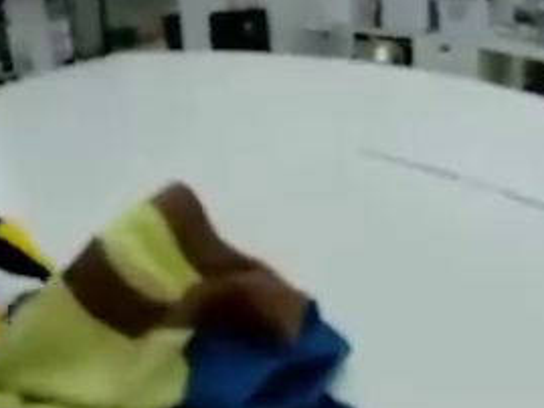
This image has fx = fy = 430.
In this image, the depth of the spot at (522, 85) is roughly two hundred sixty-six centimetres.
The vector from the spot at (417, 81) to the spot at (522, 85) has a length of two hundred forty-three centimetres.
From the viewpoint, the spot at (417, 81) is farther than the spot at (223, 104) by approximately seventeen centimetres.
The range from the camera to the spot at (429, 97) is seventy-five centimetres.
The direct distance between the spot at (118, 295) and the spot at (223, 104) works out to sixty-two centimetres.
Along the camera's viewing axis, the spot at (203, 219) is seventeen centimetres out.
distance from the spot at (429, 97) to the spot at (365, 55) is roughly two hundred sixty-five centimetres
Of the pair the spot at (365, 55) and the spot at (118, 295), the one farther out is the spot at (365, 55).
